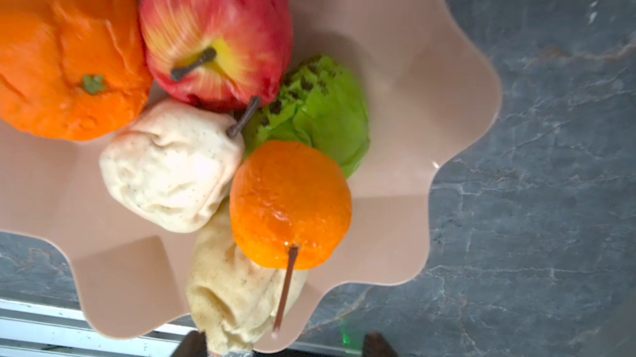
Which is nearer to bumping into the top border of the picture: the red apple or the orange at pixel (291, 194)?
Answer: the red apple
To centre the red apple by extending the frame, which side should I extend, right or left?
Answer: left
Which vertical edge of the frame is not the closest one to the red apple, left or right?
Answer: right
